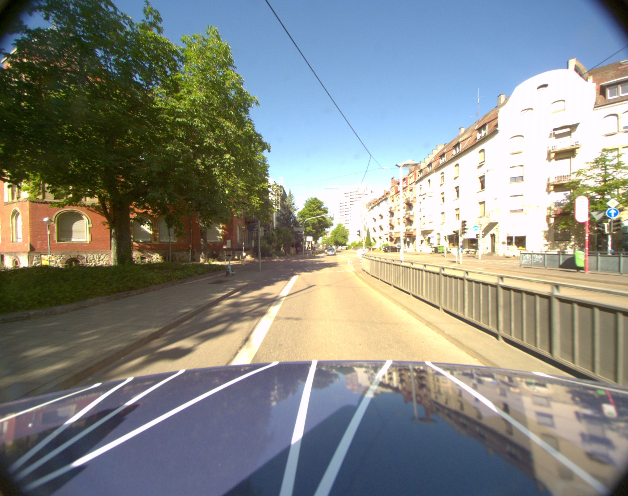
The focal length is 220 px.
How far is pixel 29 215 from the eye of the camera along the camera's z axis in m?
16.4

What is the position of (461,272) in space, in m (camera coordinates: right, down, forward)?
(8.31, 1.27, 12.53)

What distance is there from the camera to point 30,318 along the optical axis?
4.53 m

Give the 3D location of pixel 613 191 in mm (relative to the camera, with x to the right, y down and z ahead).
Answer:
(25970, -5111, 19222)

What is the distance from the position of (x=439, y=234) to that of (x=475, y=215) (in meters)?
9.53

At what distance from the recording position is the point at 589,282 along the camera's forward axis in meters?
8.30

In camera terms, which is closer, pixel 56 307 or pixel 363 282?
pixel 56 307

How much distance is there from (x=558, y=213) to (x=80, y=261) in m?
46.2

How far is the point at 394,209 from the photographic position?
60023mm

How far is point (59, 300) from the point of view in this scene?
496 centimetres

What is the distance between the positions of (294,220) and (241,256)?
21916mm

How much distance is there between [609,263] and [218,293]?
1581cm

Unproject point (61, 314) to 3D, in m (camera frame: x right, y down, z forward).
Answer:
(-5.53, 1.39, 4.80)

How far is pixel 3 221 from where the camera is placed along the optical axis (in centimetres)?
1870

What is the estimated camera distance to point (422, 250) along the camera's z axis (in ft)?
148

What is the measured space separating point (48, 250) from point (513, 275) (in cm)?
3109

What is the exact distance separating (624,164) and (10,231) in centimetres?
5126

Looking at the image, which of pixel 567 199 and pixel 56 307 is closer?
pixel 56 307

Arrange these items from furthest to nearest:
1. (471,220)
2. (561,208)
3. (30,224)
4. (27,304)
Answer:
(471,220), (561,208), (30,224), (27,304)

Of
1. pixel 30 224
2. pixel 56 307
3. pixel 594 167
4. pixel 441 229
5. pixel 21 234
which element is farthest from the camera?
pixel 441 229

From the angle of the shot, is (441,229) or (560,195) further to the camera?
(441,229)

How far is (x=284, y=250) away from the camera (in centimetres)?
3336

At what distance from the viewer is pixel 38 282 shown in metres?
6.03
